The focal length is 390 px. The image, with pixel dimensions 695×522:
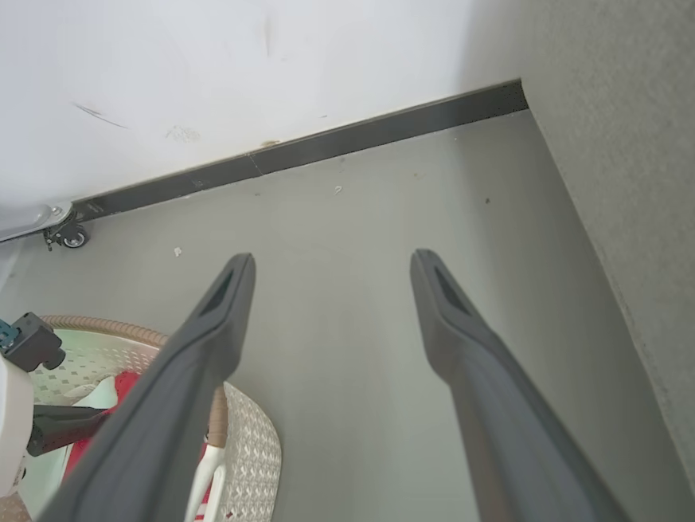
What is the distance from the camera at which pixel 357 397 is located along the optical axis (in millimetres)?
390

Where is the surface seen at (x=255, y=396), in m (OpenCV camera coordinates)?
(-0.097, 0.144, 0.417)

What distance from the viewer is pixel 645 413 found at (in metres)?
0.324

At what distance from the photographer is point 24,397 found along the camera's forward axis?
0.834 ft

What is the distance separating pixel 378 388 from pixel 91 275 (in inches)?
19.06

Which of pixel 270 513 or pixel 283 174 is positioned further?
pixel 283 174

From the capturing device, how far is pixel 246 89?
0.456 m

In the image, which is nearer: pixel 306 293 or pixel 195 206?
pixel 306 293

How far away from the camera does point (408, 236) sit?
46.4cm

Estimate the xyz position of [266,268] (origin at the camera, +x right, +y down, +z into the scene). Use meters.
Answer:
(-0.102, 0.009, 0.496)

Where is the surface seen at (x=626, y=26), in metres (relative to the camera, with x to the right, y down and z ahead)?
(0.129, -0.108, 0.184)

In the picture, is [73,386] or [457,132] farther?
[457,132]

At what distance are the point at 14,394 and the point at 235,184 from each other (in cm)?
40.8

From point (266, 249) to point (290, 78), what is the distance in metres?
0.211

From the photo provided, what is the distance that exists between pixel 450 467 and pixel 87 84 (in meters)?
0.561

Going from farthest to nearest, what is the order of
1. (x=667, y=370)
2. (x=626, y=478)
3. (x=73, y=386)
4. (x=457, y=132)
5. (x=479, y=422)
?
1. (x=457, y=132)
2. (x=73, y=386)
3. (x=626, y=478)
4. (x=667, y=370)
5. (x=479, y=422)

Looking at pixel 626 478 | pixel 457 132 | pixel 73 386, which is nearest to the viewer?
pixel 626 478

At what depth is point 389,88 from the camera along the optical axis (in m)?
0.468

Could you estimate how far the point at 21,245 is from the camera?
2.223 feet

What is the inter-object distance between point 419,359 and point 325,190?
259mm

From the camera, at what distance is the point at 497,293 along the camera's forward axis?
0.404 meters

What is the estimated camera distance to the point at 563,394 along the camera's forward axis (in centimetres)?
34.6

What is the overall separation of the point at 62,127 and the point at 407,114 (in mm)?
458
